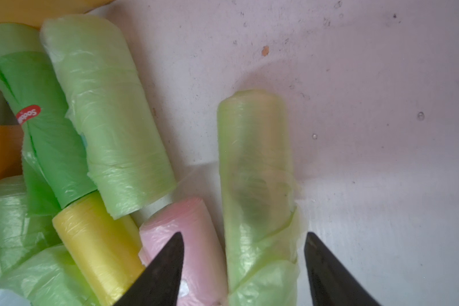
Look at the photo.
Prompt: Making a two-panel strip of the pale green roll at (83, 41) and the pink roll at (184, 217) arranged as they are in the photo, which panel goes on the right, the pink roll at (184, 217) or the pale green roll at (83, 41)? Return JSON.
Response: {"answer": "the pink roll"}

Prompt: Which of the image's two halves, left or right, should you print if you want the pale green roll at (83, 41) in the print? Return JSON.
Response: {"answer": "left"}

